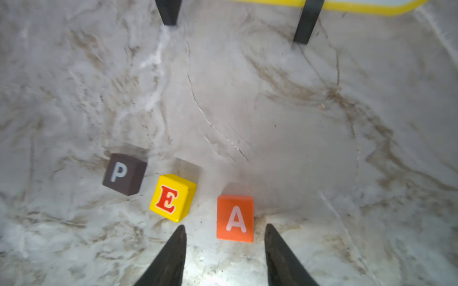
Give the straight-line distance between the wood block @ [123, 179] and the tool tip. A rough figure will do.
Around 11 cm to the wood block @ [123, 179].
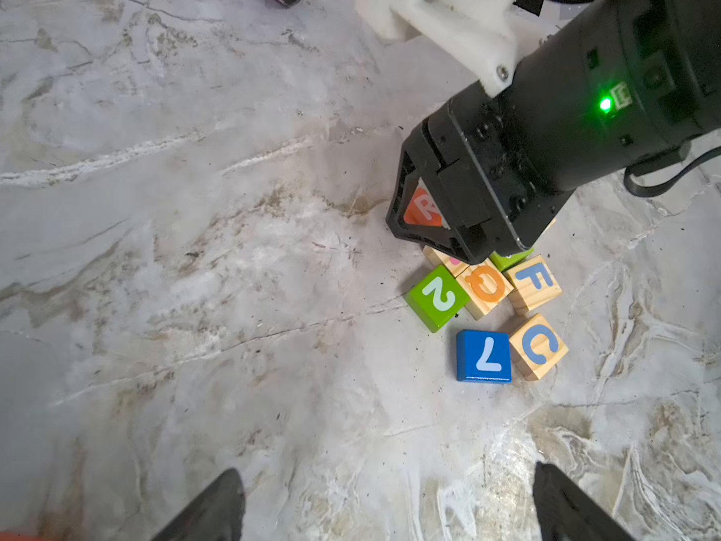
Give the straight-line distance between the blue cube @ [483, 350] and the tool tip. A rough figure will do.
Around 13 cm to the blue cube @ [483, 350].
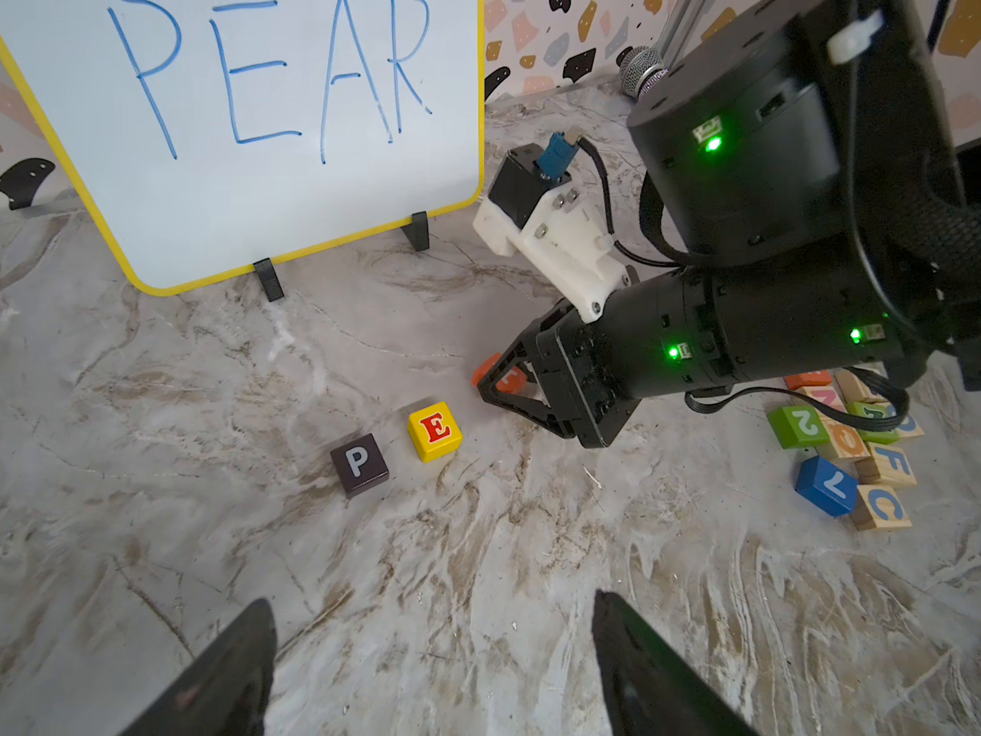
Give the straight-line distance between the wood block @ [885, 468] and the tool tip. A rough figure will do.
Around 41 cm to the wood block @ [885, 468].
